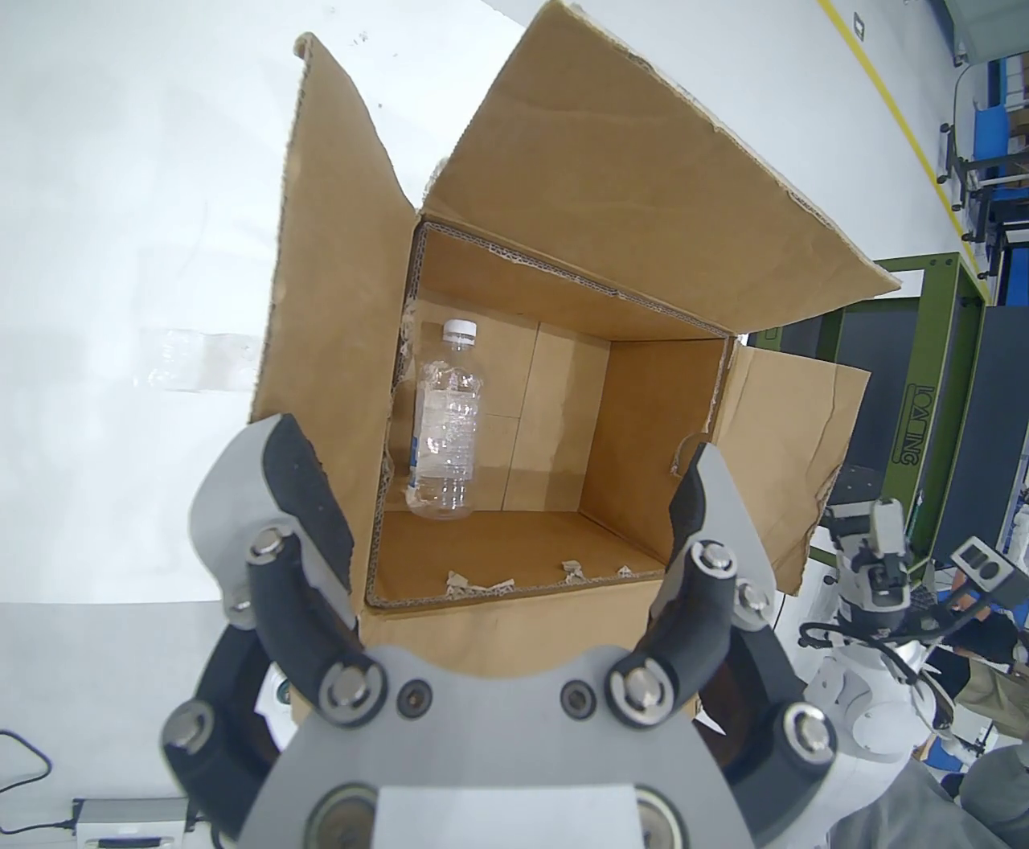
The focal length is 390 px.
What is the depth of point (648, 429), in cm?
42.3
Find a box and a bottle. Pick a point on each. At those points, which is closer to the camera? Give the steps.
Box: at (608, 234), depth ≈ 22.0 cm
Bottle: at (448, 381), depth ≈ 36.0 cm
Compare the depths: 22.0 < 36.0
Answer: box
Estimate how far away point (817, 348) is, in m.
1.125
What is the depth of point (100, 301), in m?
0.260
